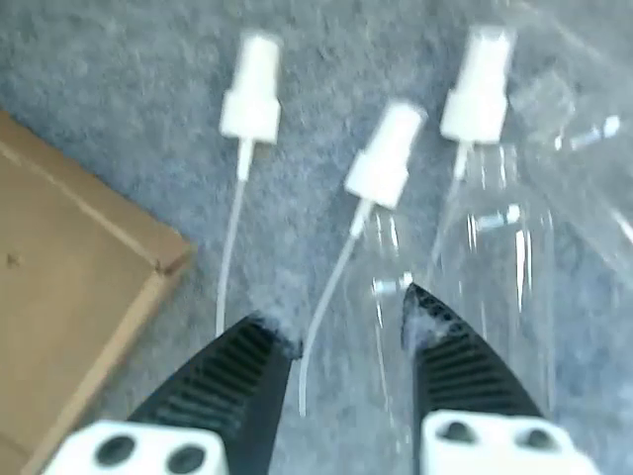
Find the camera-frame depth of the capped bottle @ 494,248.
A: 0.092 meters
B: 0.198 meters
B

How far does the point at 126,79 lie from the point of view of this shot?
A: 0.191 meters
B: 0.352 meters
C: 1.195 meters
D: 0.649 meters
A

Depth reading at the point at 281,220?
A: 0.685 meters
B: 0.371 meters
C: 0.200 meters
C

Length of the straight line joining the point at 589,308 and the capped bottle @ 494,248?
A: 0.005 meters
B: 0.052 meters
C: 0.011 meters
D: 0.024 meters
B

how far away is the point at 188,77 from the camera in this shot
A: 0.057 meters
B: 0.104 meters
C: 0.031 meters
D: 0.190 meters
D

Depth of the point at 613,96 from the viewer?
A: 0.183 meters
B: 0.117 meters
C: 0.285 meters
A

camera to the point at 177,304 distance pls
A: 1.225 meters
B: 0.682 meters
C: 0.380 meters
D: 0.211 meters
D

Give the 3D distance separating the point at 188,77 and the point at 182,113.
0.015 meters

